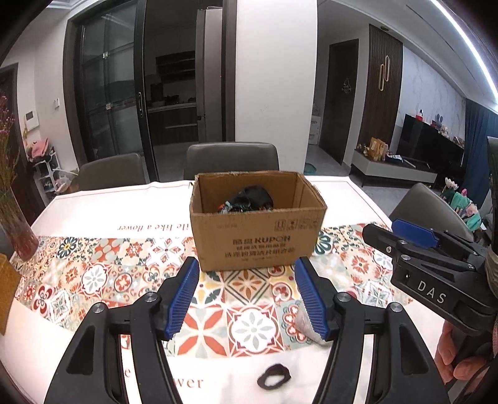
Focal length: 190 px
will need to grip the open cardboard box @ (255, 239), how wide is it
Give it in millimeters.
Just about 226 millimeters.
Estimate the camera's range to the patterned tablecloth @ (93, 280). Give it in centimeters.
It's about 32.4 centimeters away.
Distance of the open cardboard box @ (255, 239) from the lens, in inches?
Somewhere near 13.0 inches.
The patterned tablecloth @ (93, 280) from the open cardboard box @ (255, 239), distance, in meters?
Roughly 0.395 meters in a straight line.
